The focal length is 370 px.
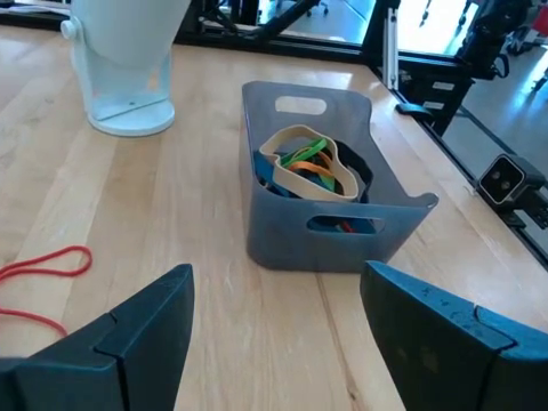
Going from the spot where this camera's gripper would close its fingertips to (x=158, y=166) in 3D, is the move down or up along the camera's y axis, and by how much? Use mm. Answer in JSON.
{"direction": "up", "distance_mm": 62}

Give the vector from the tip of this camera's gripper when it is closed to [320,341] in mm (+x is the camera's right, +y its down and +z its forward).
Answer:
(32, 78, 159)

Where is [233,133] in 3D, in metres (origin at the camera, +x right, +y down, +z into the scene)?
(-0.052, -0.092, 0.467)

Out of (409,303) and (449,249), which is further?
(449,249)

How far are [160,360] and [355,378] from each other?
0.214 meters

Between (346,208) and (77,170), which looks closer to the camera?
(346,208)

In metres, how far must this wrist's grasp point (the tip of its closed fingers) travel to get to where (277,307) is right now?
0.183

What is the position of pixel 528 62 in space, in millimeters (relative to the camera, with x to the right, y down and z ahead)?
(2678, -1519, 4154)

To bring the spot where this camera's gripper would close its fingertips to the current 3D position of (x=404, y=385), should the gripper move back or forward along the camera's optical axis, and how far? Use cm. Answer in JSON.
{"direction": "back", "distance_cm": 2.3}

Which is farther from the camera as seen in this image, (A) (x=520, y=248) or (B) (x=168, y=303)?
(A) (x=520, y=248)

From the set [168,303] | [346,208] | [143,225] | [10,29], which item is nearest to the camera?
[168,303]

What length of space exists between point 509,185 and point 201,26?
22.88 inches

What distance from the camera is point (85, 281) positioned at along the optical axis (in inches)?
10.42

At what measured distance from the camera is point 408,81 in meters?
0.836

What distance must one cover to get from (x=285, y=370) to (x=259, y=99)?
0.271m

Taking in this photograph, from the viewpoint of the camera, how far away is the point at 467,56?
84.1 cm

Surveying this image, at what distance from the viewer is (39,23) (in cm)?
62.9

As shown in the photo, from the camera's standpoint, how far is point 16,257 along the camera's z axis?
0.877 ft

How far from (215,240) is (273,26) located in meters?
0.553

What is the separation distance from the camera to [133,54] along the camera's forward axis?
1.157 ft

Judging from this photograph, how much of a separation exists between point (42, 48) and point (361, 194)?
553 millimetres

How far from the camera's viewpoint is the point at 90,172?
0.358 meters

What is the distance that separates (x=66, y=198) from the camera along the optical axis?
0.325m

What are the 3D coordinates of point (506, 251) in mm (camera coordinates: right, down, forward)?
(232, 47, 389)

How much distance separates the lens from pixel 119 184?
35.4 centimetres

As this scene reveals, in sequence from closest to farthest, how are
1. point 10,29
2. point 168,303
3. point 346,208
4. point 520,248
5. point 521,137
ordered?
point 168,303 → point 346,208 → point 520,248 → point 10,29 → point 521,137

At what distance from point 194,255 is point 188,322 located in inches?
8.47
